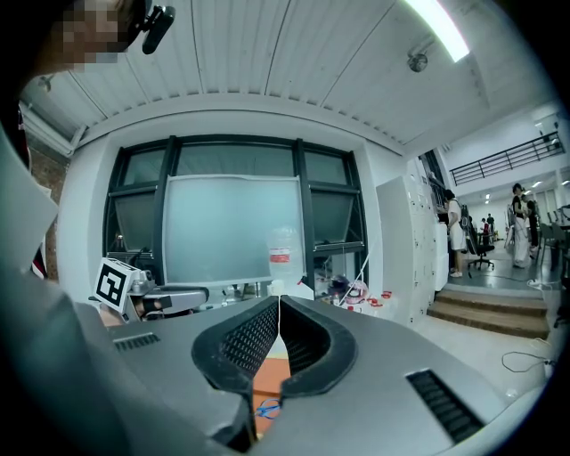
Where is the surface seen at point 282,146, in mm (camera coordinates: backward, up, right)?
(-1679, 1142, -3)

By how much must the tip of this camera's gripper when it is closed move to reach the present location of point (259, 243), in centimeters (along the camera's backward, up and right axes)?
(-134.6, -10.2, -24.9)

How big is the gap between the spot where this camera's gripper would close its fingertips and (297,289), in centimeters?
91.8

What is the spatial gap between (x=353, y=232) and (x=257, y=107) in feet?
6.772

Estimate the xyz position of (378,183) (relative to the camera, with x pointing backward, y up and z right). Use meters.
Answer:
(-1.554, 0.619, 1.289)

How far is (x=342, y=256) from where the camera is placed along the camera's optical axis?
207.3 cm

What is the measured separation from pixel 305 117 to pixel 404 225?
1690 millimetres

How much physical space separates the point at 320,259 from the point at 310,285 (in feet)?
1.952

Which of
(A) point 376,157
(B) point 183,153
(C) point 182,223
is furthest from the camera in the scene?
(A) point 376,157

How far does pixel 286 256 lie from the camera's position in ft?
3.036

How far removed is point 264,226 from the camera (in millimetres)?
1480

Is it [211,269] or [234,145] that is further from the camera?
[234,145]

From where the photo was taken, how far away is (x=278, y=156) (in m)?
1.674

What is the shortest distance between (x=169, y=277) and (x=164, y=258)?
0.699ft

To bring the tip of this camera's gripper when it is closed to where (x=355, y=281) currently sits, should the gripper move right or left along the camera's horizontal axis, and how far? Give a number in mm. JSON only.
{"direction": "right", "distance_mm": 905}

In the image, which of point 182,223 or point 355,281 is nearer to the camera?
point 182,223

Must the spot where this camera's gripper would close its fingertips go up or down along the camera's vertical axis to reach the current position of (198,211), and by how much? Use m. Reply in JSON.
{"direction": "up", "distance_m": 0.248}

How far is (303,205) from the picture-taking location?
1550mm

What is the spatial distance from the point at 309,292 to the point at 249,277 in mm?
731

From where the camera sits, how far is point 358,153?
5.674 feet

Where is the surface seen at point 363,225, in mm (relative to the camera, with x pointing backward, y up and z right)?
(-1723, 52, 1134)

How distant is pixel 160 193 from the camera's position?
1146mm

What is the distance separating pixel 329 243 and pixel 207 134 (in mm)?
2213

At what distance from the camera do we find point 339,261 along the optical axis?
80.88 inches

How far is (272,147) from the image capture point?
165.5cm

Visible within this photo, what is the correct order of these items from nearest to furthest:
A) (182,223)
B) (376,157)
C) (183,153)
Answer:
(182,223), (183,153), (376,157)

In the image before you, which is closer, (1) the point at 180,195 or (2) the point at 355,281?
(1) the point at 180,195
